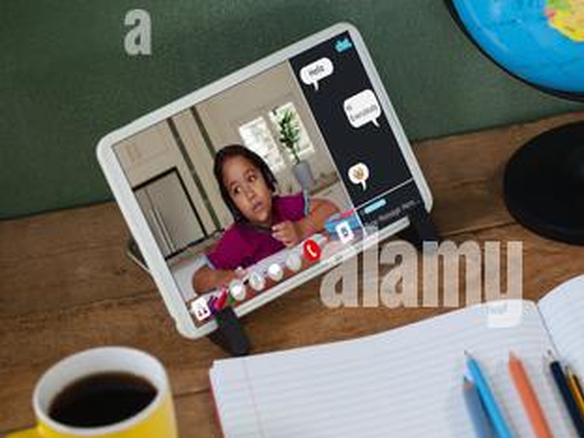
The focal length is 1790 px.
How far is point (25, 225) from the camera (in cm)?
151.8
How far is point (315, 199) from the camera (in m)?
1.381
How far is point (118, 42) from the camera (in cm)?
144.2
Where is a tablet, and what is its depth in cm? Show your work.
Location: (262, 176)
Edge pixels: (139, 248), (390, 105)
Span in pixels = √((390 − 139)² + (248 − 105)²) = 289 px
True span ≈ 21.9 cm
Depth = focal length × true span / span in pixels = 1790 × 21.9 / 289 = 135.6 cm
